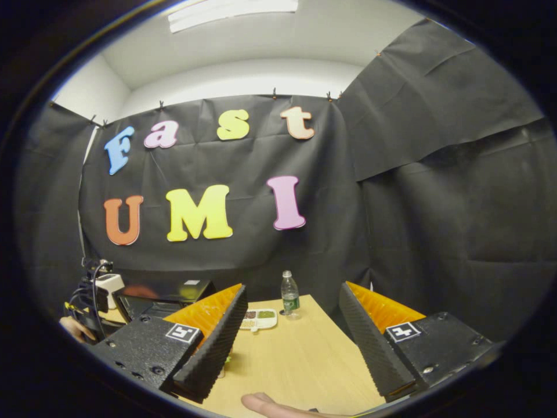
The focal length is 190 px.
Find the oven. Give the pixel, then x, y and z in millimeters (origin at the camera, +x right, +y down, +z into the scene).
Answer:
(162, 299), at (-338, 287, 395)

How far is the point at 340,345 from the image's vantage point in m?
0.358

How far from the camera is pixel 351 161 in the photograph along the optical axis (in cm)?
104.2

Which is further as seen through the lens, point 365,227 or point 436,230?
point 365,227

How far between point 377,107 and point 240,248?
3.562 ft

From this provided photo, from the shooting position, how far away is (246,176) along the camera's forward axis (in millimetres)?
1002

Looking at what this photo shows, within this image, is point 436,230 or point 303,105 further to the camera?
point 303,105

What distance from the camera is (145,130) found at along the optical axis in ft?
2.837

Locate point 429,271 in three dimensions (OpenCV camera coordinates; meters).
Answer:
(0.607, 0.285, 0.525)

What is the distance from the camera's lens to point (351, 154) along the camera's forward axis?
41.27 inches

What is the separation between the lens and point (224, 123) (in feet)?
3.289

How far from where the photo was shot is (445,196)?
0.454m

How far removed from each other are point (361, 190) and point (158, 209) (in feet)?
3.788

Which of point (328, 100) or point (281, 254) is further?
point (328, 100)

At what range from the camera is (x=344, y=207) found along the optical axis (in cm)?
101.8

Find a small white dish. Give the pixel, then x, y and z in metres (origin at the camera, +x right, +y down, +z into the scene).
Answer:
(258, 319), at (-0.080, 0.450, 0.562)

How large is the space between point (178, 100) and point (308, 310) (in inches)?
63.01

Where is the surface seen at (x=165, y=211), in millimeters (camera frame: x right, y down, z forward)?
(-610, 9, 866)

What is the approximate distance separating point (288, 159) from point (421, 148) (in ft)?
2.375
